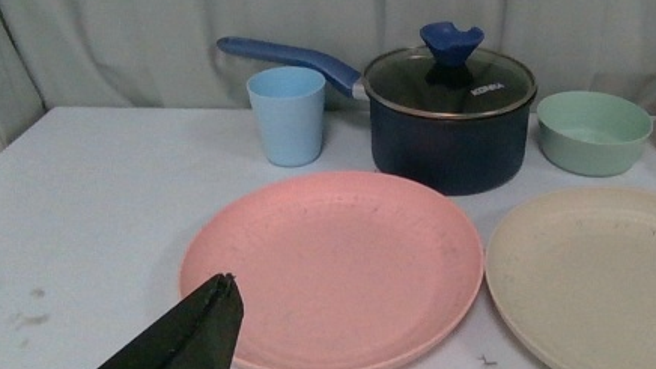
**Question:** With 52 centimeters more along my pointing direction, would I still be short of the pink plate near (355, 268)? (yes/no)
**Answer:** no

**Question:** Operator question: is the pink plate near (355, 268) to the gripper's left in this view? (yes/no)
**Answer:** yes

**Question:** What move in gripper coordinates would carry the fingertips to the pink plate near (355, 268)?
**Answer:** left 5.8 centimeters; down 25.3 centimeters; forward 29.6 centimeters

